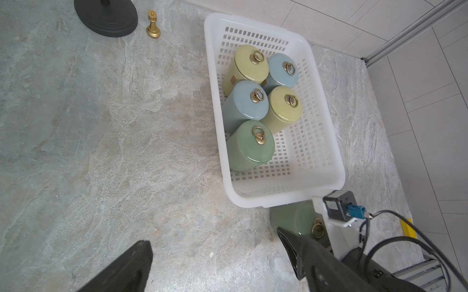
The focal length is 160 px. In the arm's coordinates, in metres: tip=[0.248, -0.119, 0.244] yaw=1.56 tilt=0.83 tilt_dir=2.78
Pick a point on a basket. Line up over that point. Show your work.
Basket: at (253, 200)
Spot straight below the gripper: (184, 217)
Offset right in the image ≈ 0.091 m
Offset up in the image ≈ 0.026 m
Image right, in the arm's axes = (cos(yaw), sin(yaw)) = (cos(1.56), sin(1.56)) = (0.011, 1.000)
Image up, in the arm's axes = (-sin(yaw), cos(yaw)) = (-1.000, 0.011)
Move = offset right · image right + offset up · image up = 0.091 · (0.011, 1.000) + 0.026 · (-1.000, 0.011) = (-0.025, 0.091) m
Goal = tip + move = (0.248, -0.119) + (-0.025, 0.091) = (0.223, -0.028) m
Distance to move = √((-0.025)² + 0.091²) = 0.094 m
Lined up before moving (within 0.02 m)? 0.094 ≥ 0.02, so no
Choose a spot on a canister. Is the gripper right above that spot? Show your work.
Canister: at (295, 220)
Spot straight below the gripper: (184, 217)
Offset right in the image ≈ 0.183 m
Offset up in the image ≈ -0.005 m
Image right, in the arm's axes = (cos(yaw), sin(yaw)) = (cos(1.56), sin(1.56)) = (0.011, 1.000)
Image up, in the arm's axes = (-sin(yaw), cos(yaw)) = (-1.000, 0.011)
Move = offset right · image right + offset up · image up = 0.183 · (0.011, 1.000) + (-0.005) · (-1.000, 0.011) = (0.007, 0.183) m
Goal = tip + move = (0.248, -0.119) + (0.007, 0.183) = (0.255, 0.064) m
Distance to move = √(0.007² + 0.183²) = 0.183 m
Lined up (within 0.02 m)? 0.183 ≥ 0.02, so no
